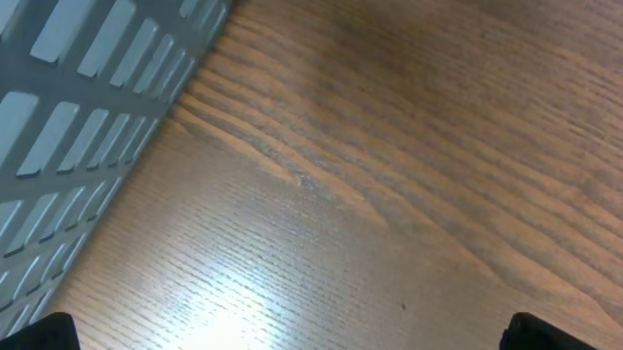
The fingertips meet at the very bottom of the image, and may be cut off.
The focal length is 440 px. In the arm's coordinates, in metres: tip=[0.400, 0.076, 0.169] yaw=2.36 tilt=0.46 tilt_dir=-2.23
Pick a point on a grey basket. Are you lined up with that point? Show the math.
Grey basket: pixel (31, 41)
Spot straight below the gripper: (301, 238)
Offset right in the image ≈ -0.061 m
Offset up in the image ≈ 0.068 m
Image right, in the arm's axes = (cos(yaw), sin(yaw)) = (cos(2.36), sin(2.36)) = (-0.710, 0.704)
Image up, in the arm's axes = (-sin(yaw), cos(yaw)) = (-0.704, -0.710)
Move = offset right × image right + offset up × image up = -0.061 × (-0.710, 0.704) + 0.068 × (-0.704, -0.710) = (-0.005, -0.091) m
Goal = tip + move = (0.400, 0.076) + (-0.005, -0.091) = (0.395, -0.015) m
Distance to move = √((-0.005)² + (-0.091)²) = 0.091 m
Lined up (within 0.02 m)? 0.091 ≥ 0.02, so no
